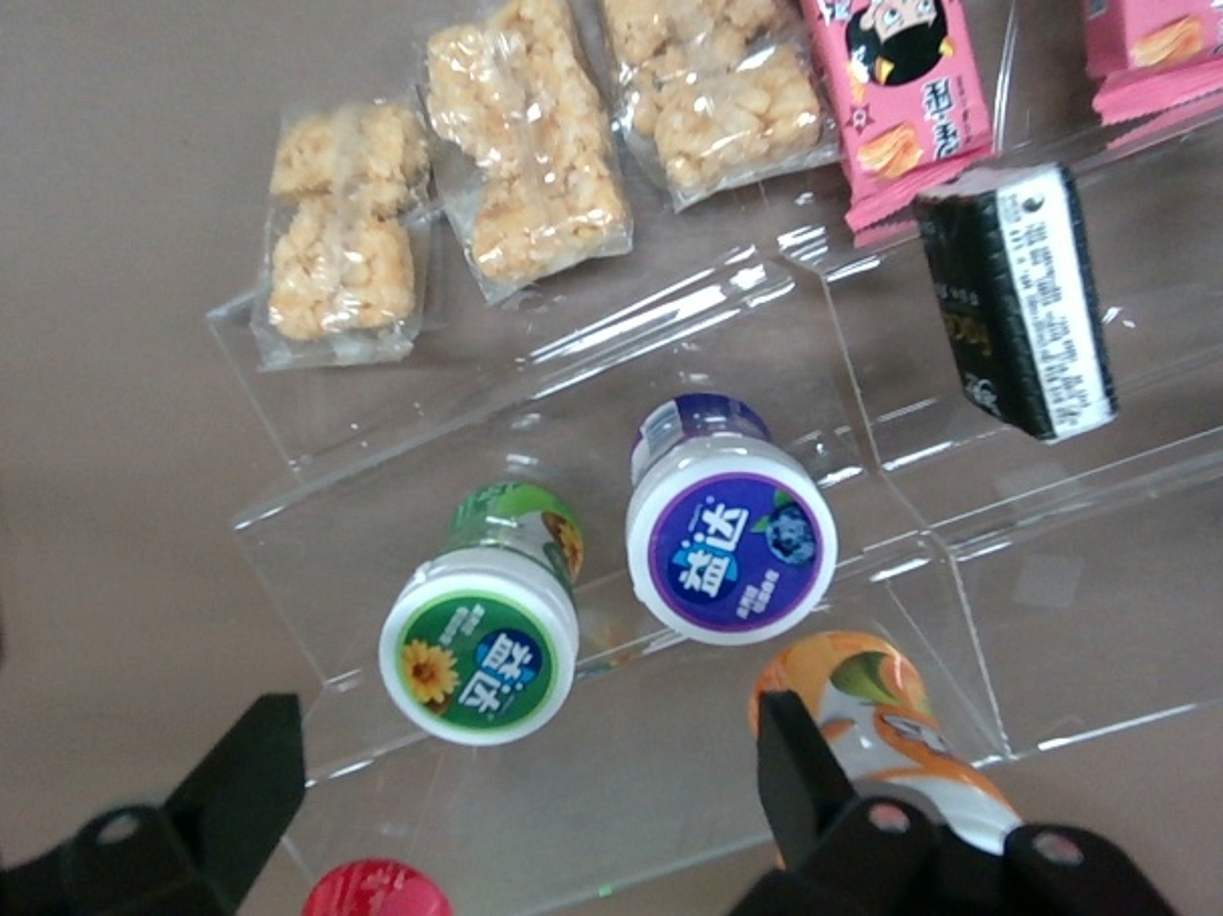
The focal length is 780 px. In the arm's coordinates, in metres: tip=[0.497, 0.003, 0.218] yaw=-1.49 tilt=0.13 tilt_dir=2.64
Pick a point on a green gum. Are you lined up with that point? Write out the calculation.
Green gum: at (487, 636)
Going straight down, the gripper lands at: (601, 433)
Error right in the image ≈ -0.022 m
Error up in the image ≈ -0.015 m
Image right, in the arm's axes = (cos(yaw), sin(yaw)) = (cos(-1.49), sin(-1.49)) = (0.081, -0.997)
Image up, in the arm's axes = (-sin(yaw), cos(yaw)) = (0.997, 0.081)
Move = error right × image right + error up × image up = -0.022 × (0.081, -0.997) + (-0.015) × (0.997, 0.081) = (-0.017, 0.021) m
Target = tip + move = (0.497, 0.003) + (-0.017, 0.021) = (0.480, 0.024) m
Distance to move = √((-0.017)² + 0.021²) = 0.027 m
Lined up (within 0.02 m)? 0.027 ≥ 0.02, so no
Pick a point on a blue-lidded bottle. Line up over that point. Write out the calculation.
Blue-lidded bottle: at (727, 527)
Going straight down, the gripper lands at: (601, 433)
Error right in the image ≈ 0.042 m
Error up in the image ≈ 0.017 m (measured in the arm's xy plane; from this camera angle, the point appears below the landing spot)
Image right, in the arm's axes = (cos(yaw), sin(yaw)) = (cos(-1.49), sin(-1.49)) = (0.081, -0.997)
Image up, in the arm's axes = (-sin(yaw), cos(yaw)) = (0.997, 0.081)
Move = error right × image right + error up × image up = 0.042 × (0.081, -0.997) + 0.017 × (0.997, 0.081) = (0.020, -0.040) m
Target = tip + move = (0.497, 0.003) + (0.020, -0.040) = (0.517, -0.037) m
Distance to move = √(0.020² + (-0.040)²) = 0.045 m
Lined up already (within 0.02 m)? 0.045 ≥ 0.02, so no
